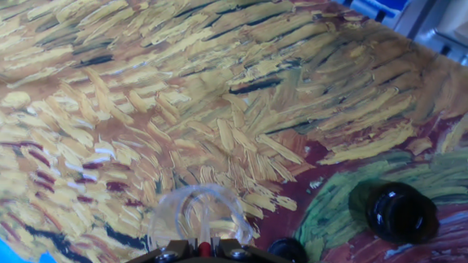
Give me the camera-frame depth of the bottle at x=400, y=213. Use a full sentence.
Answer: The bottle at x=400, y=213 has a depth from the camera of 31.1 cm.
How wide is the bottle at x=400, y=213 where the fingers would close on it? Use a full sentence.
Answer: The bottle at x=400, y=213 is roughly 5.8 cm across.
